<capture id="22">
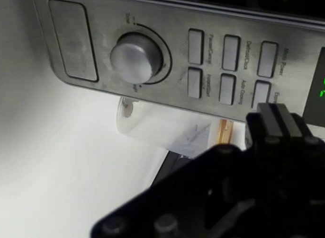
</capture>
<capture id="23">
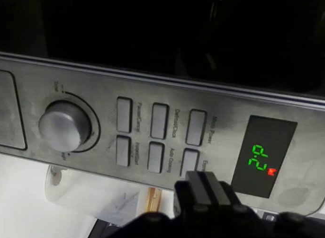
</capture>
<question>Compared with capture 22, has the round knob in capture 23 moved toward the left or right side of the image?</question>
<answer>Left</answer>
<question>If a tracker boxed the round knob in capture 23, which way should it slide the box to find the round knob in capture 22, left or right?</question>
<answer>Right</answer>
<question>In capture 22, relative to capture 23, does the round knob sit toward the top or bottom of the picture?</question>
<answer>Top</answer>
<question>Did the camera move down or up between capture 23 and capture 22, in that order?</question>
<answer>Down</answer>
